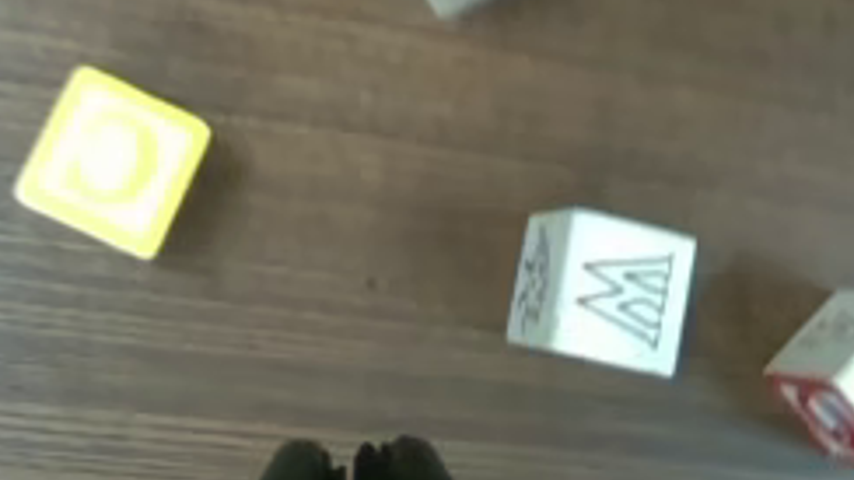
the yellow-faced cube @ x=117, y=159 depth value: 24 centimeters
grip width for the yellow-faced cube @ x=117, y=159: 3 centimeters
